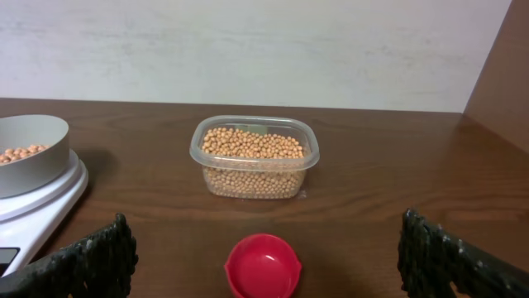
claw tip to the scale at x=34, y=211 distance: 12.3in
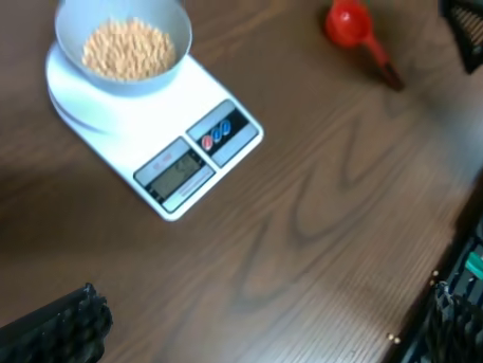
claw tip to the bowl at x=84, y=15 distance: 14.3in
